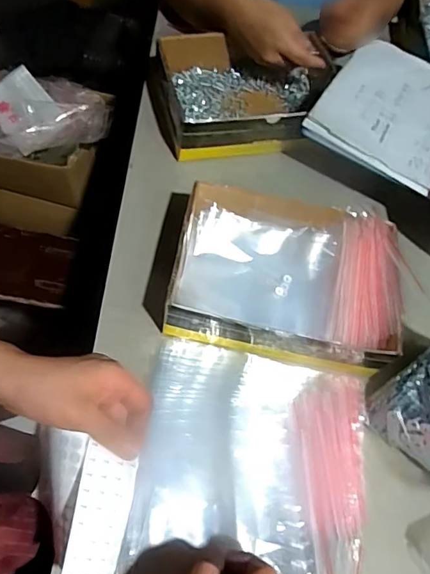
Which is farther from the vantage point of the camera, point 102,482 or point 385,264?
point 385,264

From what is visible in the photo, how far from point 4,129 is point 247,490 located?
852mm

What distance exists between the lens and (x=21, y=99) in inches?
38.79

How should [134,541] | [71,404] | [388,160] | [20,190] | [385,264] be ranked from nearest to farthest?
[71,404] → [134,541] → [385,264] → [388,160] → [20,190]

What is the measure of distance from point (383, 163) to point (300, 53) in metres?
0.195

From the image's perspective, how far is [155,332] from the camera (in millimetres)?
552

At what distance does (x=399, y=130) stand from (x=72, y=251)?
59.0 cm

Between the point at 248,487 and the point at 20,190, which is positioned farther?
the point at 20,190

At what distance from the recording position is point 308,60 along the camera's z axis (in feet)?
2.204

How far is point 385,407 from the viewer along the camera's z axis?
0.524 m

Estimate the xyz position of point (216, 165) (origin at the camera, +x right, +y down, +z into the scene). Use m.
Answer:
(0.002, -0.175, 0.700)

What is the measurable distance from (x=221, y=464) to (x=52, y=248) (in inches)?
22.82

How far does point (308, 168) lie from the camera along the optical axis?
0.701 m

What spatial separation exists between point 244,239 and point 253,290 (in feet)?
0.222

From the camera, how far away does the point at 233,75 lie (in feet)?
2.466

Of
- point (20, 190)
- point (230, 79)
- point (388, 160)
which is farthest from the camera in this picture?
point (20, 190)

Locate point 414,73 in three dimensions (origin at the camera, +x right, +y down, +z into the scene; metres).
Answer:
(0.284, -0.303, 0.699)

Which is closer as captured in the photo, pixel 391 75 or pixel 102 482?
pixel 102 482

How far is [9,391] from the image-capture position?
370mm

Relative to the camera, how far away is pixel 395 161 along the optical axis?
63.0 cm

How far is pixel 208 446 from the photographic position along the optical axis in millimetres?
492

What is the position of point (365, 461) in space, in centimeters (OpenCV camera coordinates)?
(15.4, 18.0, 50.7)

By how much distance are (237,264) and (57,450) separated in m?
0.299
